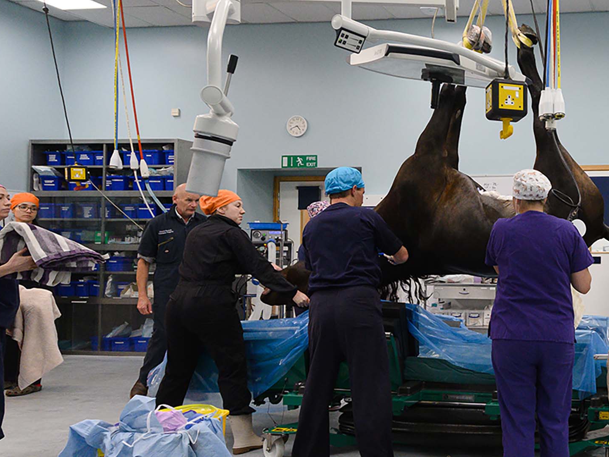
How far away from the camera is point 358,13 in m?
8.69

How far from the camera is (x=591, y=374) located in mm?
3882

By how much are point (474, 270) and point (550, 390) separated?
37.9 inches

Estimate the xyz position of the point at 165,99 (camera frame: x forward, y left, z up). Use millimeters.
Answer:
(9361, 1636, 1522)

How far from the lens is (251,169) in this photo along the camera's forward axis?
9216 mm

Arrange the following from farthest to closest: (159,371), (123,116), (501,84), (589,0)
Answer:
(123,116)
(589,0)
(159,371)
(501,84)

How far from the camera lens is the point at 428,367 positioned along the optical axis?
4.16 metres

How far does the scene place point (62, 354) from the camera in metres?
8.57

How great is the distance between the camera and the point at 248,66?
9.21 meters

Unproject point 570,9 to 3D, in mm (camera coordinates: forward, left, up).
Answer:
(8301, -2825, 2327)

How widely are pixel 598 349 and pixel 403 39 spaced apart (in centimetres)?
206

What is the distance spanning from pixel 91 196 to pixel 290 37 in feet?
9.45

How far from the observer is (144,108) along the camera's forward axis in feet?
30.9

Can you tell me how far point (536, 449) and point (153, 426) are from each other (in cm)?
237

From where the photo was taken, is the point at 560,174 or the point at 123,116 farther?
the point at 123,116

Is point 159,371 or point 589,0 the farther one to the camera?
point 589,0

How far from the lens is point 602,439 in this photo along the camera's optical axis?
400cm

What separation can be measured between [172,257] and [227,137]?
304 centimetres

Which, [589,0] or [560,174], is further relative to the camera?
[589,0]

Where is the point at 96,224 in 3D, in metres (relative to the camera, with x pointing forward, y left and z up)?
(8.69, 2.27, 0.04)

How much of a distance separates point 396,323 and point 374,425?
29.0 inches

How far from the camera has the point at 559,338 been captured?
3195 mm

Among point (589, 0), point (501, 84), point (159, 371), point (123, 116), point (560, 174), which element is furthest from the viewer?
point (123, 116)
